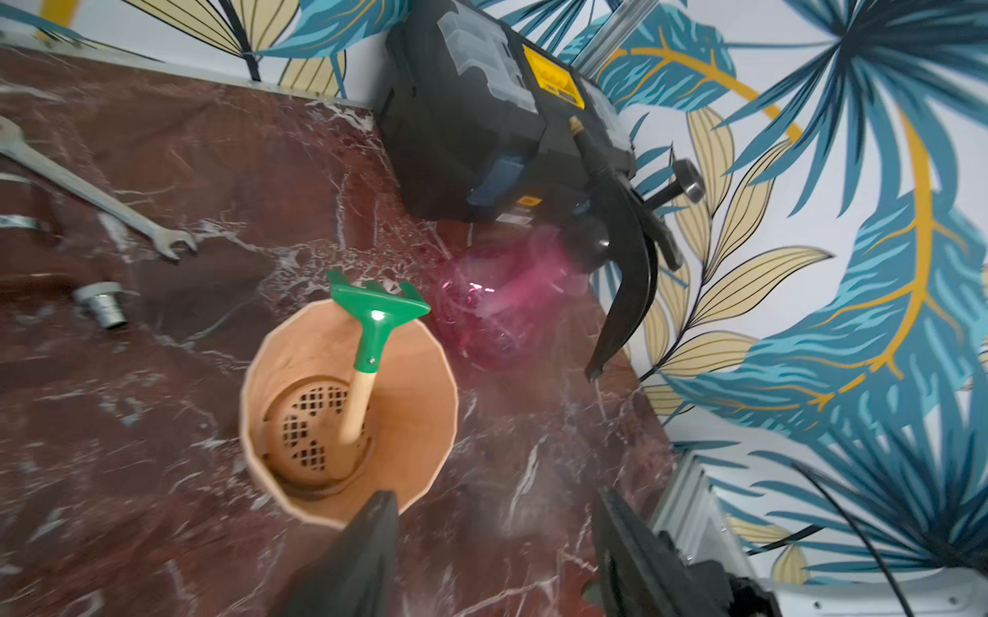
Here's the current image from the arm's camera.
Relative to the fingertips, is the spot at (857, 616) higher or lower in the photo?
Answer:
lower
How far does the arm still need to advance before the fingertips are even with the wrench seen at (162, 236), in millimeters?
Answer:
219 mm
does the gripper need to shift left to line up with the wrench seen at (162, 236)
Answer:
yes
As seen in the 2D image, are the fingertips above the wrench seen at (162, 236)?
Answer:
no
